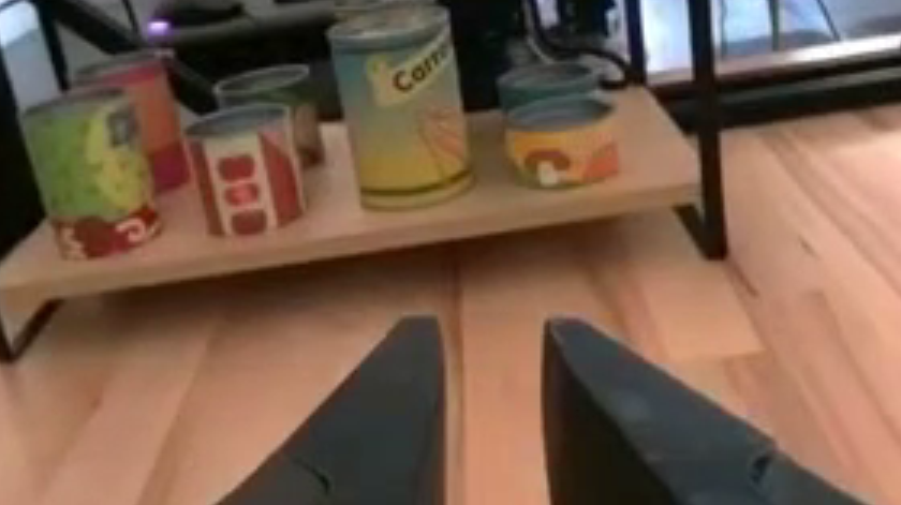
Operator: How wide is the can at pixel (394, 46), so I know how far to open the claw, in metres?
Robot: 0.061m
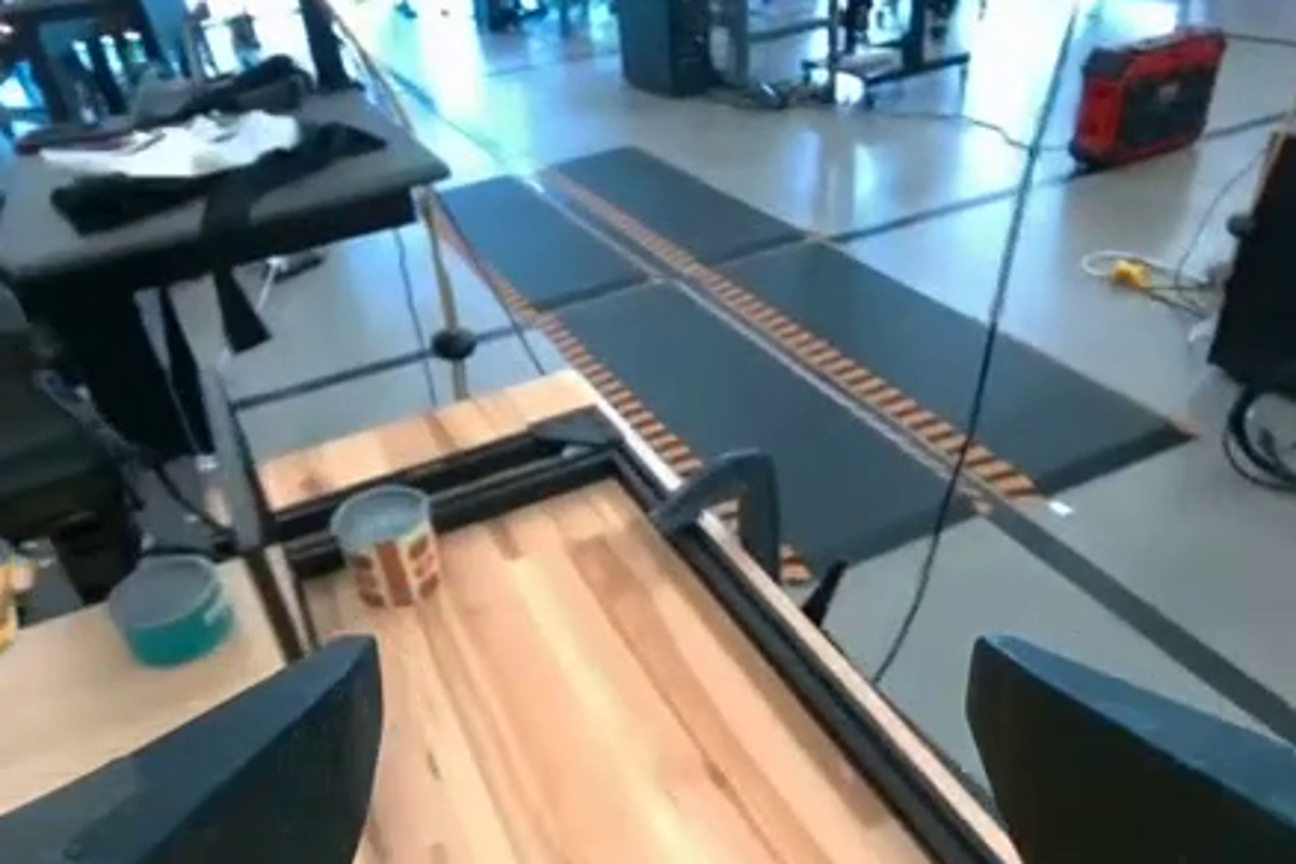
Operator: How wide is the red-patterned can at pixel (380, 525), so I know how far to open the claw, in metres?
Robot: 0.060m
